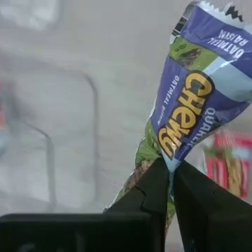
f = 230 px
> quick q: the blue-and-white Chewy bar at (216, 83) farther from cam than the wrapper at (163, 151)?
No.
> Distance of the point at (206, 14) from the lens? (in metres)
0.080 m.
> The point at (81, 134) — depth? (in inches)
9.8 in.
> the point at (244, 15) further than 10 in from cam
No.
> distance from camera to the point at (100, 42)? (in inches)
8.7 in.
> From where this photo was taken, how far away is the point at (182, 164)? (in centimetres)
9.3 cm.
